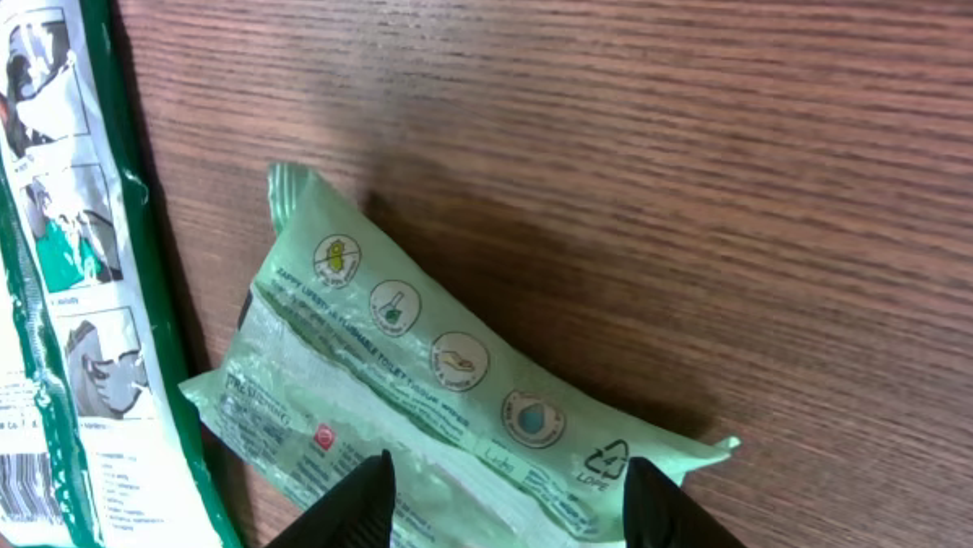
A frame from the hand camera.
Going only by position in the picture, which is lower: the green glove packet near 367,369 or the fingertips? the fingertips
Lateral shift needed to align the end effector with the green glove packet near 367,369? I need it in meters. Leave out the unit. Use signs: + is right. -0.031
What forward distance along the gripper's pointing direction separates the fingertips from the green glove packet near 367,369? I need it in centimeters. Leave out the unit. 2.7
